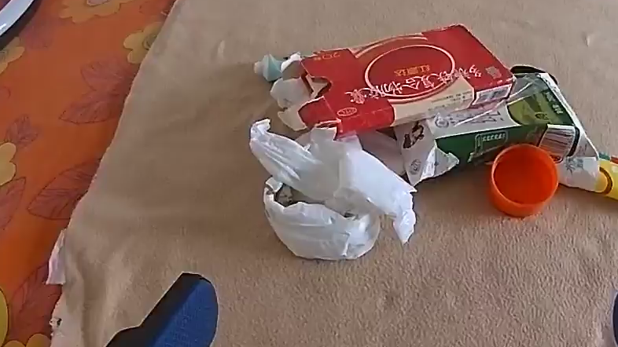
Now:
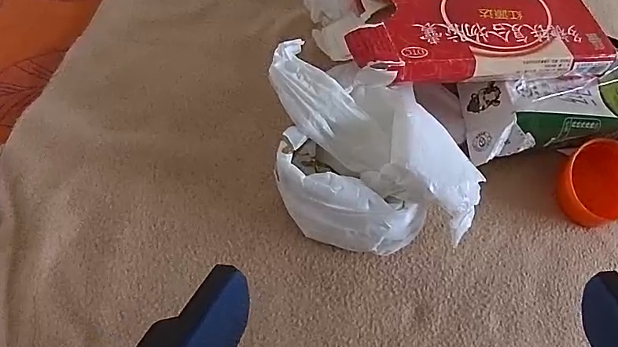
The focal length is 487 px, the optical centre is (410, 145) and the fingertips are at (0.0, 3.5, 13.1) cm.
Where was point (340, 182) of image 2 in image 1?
[309, 208]
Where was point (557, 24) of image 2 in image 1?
[459, 67]
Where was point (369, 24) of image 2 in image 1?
[314, 99]
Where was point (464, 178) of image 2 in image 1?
[395, 190]
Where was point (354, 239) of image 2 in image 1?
[328, 249]
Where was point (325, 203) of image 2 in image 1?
[300, 224]
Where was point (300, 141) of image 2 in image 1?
[278, 186]
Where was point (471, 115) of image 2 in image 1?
[406, 150]
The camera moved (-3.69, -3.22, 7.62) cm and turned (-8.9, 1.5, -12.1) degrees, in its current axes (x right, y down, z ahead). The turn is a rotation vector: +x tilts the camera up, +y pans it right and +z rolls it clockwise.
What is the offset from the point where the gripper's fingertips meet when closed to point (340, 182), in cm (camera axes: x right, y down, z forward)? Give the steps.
In image 1: (309, 208)
Lens distortion: small
Corrected for the turn = (309, 208) rotated by (8.9, -1.5, 12.1) degrees = (293, 109)
Shift in y = 109 − 182 = -73 px
Pixels from centre = 109 − 145 = -36 px
Depth = (focal length × move down − pixels from centre × move ahead) / shift = (487 × (-3.22) − (-36) × 7.62) / (-73) = (-1568.14 − (-274.32)) / (-73) = -1293.82 / (-73) = 17.7 cm
Right of the camera = (x − centre x) × depth / focal length = (340 − 410) × 17.7 / 487 = -2.5 cm
Down from the camera = (y − centre y) × depth / focal length = (182 − 145) × 17.7 / 487 = 1.3 cm
Offset = (right, down, depth) − fingertips = (-2.5, 1.3, 17.7) − (0.0, 3.5, 13.1) = (-2.5, -2.2, 4.6) cm
Would the fingertips close on that exact spot? no
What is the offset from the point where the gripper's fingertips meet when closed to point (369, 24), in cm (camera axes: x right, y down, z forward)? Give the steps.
In image 1: (314, 99)
Lens distortion: small
Corrected for the turn = (314, 99) rotated by (8.9, -1.5, 12.1) degrees = (318, 0)
Shift in x = 318 − 369 = -51 px
Pixels from centre = 318 − 410 = -92 px
Depth = (focal length × move right − pixels from centre × move ahead) / shift = (487 × (-3.69) − (-92) × 7.62) / (-51) = (-1797.03 − (-701.04)) / (-51) = -1095.99 / (-51) = 21.5 cm
Right of the camera = (x − centre x) × depth / focal length = (369 − 410) × 21.5 / 487 = -1.8 cm
Down from the camera = (y − centre y) × depth / focal length = (24 − 145) × 21.5 / 487 = -5.3 cm
Offset = (right, down, depth) − fingertips = (-1.8, -5.3, 21.5) − (0.0, 3.5, 13.1) = (-1.8, -8.8, 8.4) cm
Would the fingertips close on that exact spot? no
